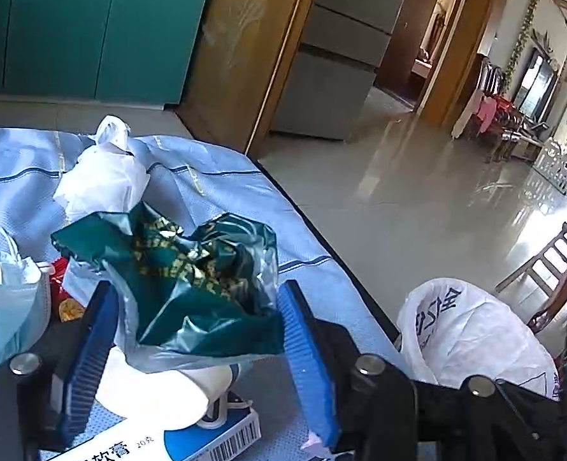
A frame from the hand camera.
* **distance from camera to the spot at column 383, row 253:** 1.5 m.
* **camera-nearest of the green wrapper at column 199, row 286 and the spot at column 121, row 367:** The green wrapper at column 199, row 286.
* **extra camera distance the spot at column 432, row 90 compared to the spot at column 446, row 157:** 0.8 m.
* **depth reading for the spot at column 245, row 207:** 0.4 m.
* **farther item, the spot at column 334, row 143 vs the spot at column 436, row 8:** The spot at column 436, row 8.
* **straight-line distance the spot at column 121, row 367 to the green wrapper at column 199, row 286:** 0.1 m.
